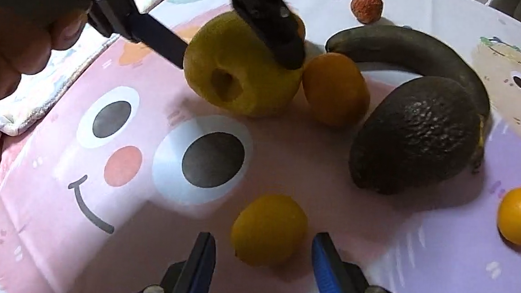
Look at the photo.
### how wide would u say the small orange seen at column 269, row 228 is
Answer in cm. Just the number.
3.6

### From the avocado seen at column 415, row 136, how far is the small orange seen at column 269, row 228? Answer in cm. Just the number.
7.6

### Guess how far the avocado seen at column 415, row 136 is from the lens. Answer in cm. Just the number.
11.0

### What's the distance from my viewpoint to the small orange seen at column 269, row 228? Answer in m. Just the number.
0.118

